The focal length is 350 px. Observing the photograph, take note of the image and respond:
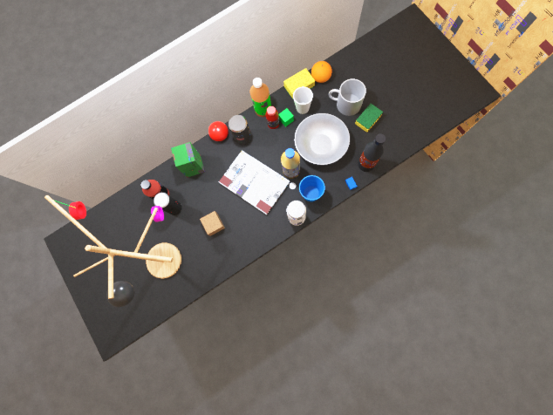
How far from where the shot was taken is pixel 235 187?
1.265 metres

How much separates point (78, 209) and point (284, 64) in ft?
4.069

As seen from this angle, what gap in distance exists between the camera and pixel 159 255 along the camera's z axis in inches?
48.50

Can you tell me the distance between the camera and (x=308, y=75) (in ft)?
4.305

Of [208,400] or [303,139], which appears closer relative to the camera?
[303,139]

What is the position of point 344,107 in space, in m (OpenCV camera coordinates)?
(0.247, -0.365, 1.265)

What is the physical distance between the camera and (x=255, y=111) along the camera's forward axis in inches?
52.08

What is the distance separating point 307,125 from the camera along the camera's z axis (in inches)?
50.38

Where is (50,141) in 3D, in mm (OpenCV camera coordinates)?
(-853, -249, 1304)

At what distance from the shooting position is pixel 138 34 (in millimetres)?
2277

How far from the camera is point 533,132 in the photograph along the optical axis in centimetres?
195.5

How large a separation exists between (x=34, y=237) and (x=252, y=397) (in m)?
1.540

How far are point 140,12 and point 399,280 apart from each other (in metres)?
2.344

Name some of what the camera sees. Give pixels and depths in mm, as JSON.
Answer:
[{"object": "book", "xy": [254, 182], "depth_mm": 1264}, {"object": "box", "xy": [187, 159], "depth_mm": 1182}, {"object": "ball", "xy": [121, 294], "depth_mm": 872}, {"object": "cup", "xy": [311, 187], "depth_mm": 1256}]

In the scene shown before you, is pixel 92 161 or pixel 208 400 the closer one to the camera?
pixel 92 161

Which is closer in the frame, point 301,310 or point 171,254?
point 171,254

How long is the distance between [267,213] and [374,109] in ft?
1.800

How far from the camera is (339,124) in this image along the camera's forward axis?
126.0 cm
